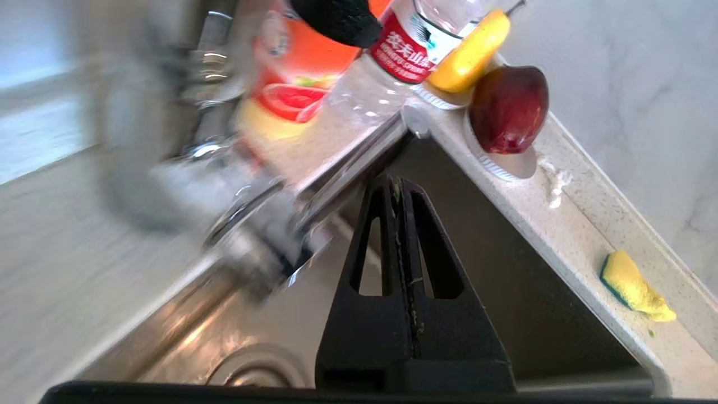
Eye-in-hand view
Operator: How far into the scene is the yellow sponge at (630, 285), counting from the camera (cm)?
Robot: 38.9 cm or so.
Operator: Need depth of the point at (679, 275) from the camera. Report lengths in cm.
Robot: 42.4 cm from the camera.
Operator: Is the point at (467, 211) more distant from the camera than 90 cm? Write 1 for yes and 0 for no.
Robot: 0
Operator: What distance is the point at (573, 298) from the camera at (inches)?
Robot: It's roughly 15.5 in from the lens.
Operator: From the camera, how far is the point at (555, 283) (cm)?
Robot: It's roughly 39.6 cm from the lens.
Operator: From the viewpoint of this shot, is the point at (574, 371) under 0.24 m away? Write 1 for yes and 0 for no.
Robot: 0
